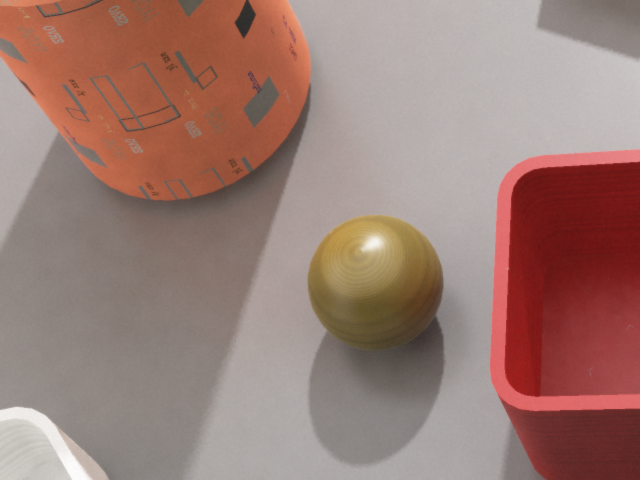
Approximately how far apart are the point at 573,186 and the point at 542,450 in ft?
0.239

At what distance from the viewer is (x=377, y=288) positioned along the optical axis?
0.510m

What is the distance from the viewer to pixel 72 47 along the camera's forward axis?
50.2 centimetres

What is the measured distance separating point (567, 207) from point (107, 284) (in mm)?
156

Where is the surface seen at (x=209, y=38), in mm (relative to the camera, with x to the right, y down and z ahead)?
(-32, -58, 521)

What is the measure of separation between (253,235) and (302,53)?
0.199 ft

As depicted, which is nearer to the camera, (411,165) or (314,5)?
(411,165)

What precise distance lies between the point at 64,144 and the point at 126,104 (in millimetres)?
86

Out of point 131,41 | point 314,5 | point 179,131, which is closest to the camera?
point 131,41

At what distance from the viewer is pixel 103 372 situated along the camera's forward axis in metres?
0.564

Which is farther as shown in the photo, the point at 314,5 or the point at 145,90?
the point at 314,5

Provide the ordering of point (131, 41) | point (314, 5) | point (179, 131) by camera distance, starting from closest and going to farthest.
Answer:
1. point (131, 41)
2. point (179, 131)
3. point (314, 5)

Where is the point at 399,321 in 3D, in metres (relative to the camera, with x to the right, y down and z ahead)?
(0.023, 0.023, 0.514)

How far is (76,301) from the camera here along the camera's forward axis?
0.579 m

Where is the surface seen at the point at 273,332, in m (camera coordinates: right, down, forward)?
(-0.014, 0.028, 0.554)

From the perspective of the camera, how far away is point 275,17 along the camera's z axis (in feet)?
1.813

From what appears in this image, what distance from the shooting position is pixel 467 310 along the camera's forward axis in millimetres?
540

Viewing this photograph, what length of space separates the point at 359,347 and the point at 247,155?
80 mm

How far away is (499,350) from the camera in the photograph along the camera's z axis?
46.8cm

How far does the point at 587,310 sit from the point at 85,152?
6.45 inches

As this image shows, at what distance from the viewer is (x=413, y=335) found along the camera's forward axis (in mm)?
523

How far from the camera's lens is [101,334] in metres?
0.571
